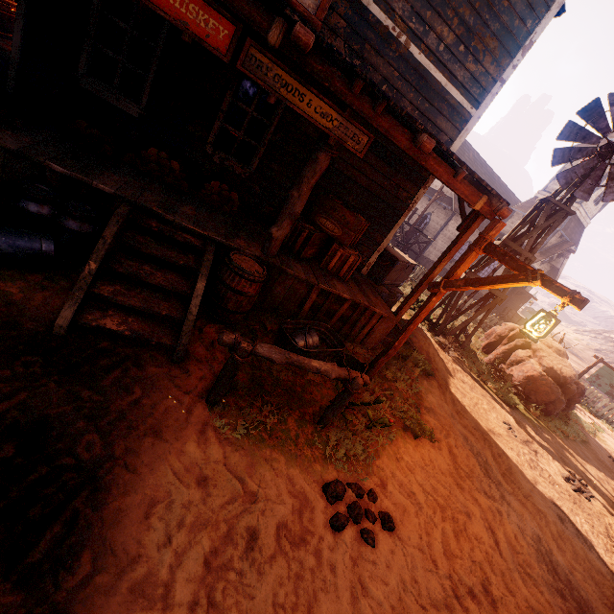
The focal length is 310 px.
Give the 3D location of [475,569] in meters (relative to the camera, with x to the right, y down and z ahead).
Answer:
(1.97, 3.07, 3.59)

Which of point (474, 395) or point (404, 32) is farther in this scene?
point (474, 395)

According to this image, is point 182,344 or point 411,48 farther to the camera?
point 411,48

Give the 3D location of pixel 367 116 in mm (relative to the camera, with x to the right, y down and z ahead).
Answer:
(803, -2510, 4047)

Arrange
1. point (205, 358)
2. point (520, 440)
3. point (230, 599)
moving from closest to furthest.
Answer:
point (230, 599), point (205, 358), point (520, 440)

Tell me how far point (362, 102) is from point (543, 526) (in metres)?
7.08

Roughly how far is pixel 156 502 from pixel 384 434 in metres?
3.32

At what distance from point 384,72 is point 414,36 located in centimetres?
72

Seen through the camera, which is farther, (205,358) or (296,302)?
(296,302)

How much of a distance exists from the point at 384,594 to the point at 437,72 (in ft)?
25.6

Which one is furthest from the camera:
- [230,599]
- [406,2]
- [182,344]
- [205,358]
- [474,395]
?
[474,395]

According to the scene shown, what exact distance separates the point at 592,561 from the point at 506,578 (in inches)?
107

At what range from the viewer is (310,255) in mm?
6387

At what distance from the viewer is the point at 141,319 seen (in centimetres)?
363

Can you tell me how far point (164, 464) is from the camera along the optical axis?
2.67 meters

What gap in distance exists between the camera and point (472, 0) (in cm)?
526

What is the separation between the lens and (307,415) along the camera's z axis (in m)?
4.14

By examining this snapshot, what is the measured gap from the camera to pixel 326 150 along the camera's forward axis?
4.34 metres

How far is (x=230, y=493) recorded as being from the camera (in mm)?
2781

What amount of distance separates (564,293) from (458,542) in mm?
3298

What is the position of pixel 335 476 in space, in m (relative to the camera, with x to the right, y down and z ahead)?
(0.33, 1.96, 3.56)

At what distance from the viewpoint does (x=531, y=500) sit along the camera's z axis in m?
5.56

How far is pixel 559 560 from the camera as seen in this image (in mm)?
4574
